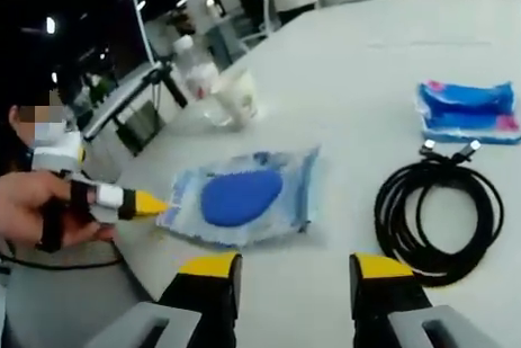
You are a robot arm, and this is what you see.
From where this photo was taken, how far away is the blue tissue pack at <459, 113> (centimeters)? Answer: 22 cm.
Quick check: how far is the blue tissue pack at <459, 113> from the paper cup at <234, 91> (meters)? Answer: 0.30 m.
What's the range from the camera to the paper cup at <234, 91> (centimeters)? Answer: 34 cm.
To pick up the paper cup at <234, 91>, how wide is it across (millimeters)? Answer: 57 mm.
